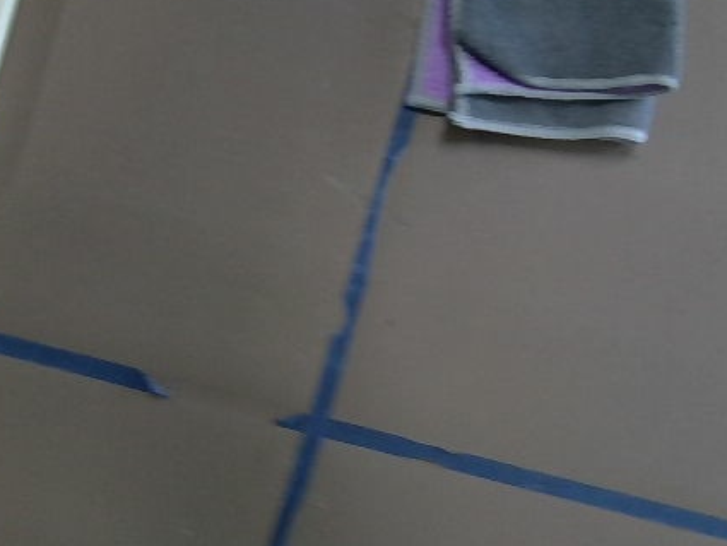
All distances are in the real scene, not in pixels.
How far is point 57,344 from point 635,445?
286 mm

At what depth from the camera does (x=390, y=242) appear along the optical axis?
0.39 m

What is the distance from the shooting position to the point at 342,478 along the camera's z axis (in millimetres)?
384

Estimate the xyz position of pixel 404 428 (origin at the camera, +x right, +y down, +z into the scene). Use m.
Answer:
(0.020, 0.076, 0.386)

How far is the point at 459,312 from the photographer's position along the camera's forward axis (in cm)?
38.9

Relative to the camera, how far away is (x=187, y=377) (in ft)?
1.26

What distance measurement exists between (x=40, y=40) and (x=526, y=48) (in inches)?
9.25

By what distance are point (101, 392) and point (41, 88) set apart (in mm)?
150

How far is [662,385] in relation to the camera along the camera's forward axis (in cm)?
39.0

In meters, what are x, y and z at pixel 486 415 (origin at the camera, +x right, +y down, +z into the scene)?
(0.061, 0.070, 0.388)

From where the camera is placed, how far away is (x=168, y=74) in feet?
1.28

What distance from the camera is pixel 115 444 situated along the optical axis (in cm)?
38.2

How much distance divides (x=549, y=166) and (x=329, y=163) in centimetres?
11.0

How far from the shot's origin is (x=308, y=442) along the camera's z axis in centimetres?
38.5

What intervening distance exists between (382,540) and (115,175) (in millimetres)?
219

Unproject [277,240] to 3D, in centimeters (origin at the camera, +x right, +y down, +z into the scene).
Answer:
(-4.2, -1.6, 38.8)

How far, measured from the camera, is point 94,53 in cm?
38.9

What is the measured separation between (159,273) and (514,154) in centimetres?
18.3
